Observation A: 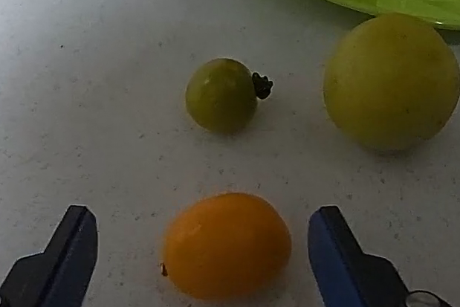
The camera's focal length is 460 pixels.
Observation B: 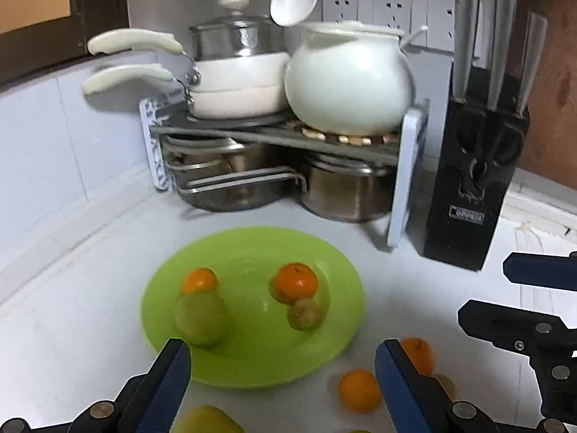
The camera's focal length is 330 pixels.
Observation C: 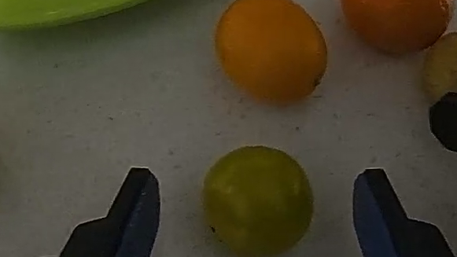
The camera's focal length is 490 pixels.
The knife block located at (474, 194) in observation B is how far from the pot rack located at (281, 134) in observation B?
Best guess: 237 mm.
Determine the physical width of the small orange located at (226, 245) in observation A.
Something like 39 mm.
